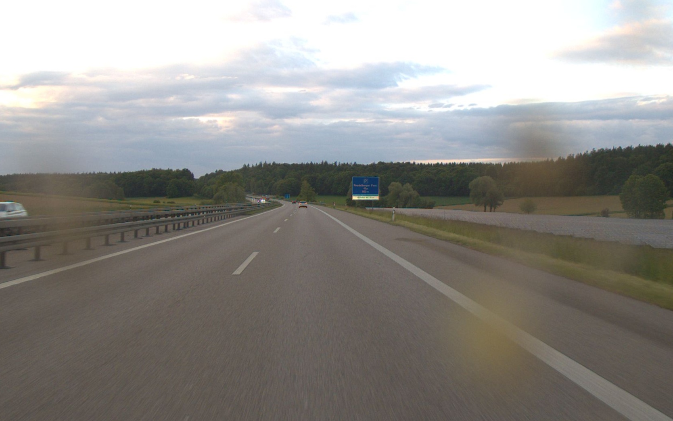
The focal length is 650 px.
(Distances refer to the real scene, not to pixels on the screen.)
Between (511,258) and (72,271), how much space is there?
35.7 feet

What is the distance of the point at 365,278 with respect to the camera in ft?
41.9

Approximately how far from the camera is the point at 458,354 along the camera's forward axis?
6602 millimetres

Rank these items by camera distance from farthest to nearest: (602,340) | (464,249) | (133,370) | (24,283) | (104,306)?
(464,249) → (24,283) → (104,306) → (602,340) → (133,370)

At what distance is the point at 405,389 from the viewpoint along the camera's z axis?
17.4 feet

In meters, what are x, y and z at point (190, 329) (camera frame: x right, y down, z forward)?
(-1.72, 1.34, 7.70)

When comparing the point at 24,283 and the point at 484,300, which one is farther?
the point at 24,283

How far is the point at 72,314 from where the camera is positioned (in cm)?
853

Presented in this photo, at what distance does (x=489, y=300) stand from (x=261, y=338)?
4266mm

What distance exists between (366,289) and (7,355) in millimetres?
6118

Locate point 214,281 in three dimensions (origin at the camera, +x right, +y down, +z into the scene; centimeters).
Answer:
(-229, 126, 1223)

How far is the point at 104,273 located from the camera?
13.5 m

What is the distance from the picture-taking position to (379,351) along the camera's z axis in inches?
260

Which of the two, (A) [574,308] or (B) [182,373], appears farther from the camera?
(A) [574,308]

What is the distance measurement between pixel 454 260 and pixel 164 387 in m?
12.5

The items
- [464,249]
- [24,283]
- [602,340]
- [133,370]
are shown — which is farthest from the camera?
[464,249]

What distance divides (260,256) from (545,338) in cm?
1099

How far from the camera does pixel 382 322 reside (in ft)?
27.0

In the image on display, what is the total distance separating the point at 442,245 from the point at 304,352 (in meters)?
16.0

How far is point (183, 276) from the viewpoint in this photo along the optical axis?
12.9 meters

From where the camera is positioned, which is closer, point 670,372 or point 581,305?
point 670,372

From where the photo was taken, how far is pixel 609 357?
21.3 ft

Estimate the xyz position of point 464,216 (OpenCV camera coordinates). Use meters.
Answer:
(6.21, 0.26, 31.76)
